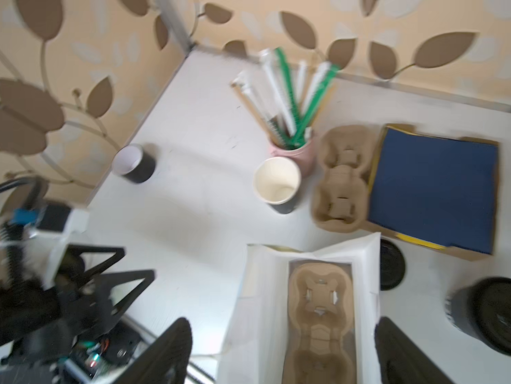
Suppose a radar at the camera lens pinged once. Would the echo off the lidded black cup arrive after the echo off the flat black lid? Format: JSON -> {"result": "no"}
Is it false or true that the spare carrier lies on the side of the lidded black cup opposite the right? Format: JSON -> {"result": "true"}
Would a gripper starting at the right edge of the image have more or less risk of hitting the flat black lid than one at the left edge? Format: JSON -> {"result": "more"}
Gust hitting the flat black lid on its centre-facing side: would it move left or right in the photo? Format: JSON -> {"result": "right"}
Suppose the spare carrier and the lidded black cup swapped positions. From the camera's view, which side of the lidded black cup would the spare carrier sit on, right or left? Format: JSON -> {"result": "right"}
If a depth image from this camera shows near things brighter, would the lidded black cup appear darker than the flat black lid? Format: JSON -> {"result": "no"}
